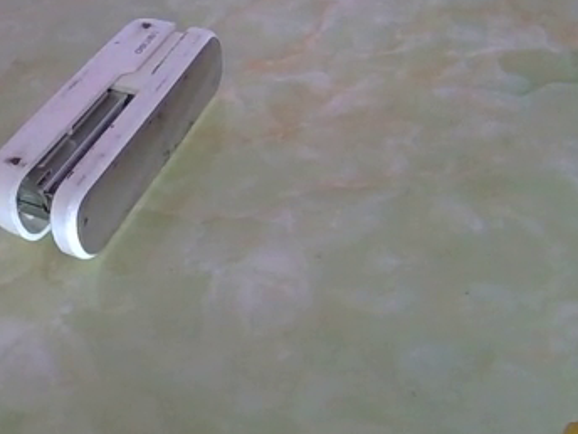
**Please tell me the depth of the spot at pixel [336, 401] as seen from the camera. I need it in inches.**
7.0 inches

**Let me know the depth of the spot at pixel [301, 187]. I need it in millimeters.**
231 millimeters

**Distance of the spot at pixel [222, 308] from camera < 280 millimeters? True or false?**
True

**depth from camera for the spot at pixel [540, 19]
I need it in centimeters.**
30.5 centimeters

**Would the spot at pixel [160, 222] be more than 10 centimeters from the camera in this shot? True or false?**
True

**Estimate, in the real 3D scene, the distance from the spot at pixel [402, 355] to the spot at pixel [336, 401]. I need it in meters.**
0.024 meters

